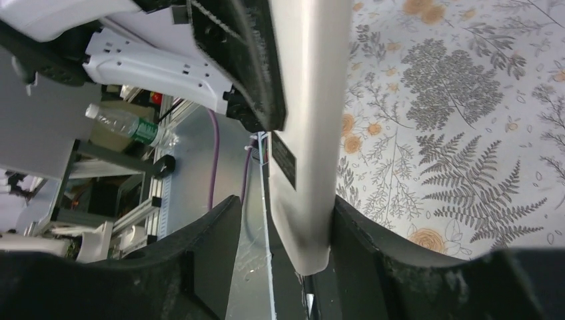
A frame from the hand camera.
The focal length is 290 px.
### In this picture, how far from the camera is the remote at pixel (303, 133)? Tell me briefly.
Roughly 10cm.

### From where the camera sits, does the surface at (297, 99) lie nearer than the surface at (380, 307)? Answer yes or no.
no

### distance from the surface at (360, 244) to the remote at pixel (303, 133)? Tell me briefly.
Close to 4cm.

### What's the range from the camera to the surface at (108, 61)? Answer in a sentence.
That's 38cm.

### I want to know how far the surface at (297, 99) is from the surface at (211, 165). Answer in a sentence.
My estimate is 60cm.

